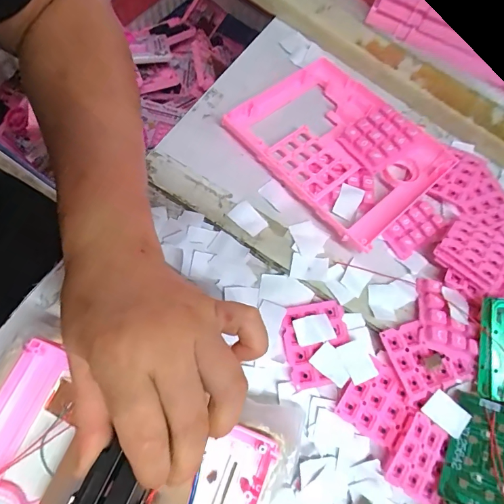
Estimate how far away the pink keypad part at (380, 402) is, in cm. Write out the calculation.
Edge pixels: (348, 382), (403, 427)
True span ≈ 5.1 cm
Span in pixels = √((403 - 348)² + (427 - 382)²) = 71 px
Focal length ≈ 380 px
Depth = focal length · true span / span in pixels = 380 · 5.1 / 71 = 27.3 cm
